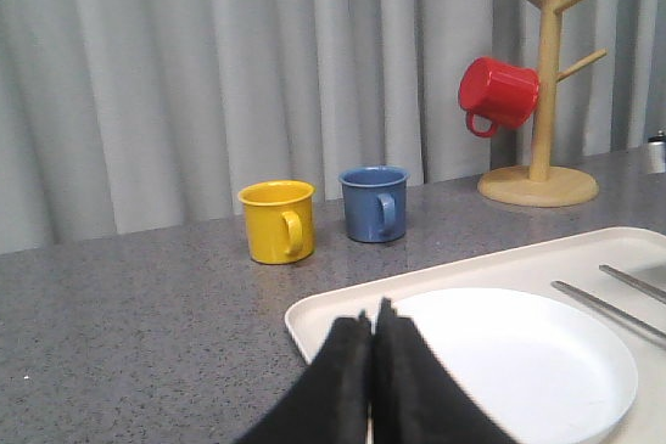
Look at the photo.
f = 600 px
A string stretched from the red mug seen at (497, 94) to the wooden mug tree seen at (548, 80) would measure 9 cm.
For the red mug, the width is 9 cm.
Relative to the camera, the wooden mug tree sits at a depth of 73 cm.
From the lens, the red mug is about 69 cm away.
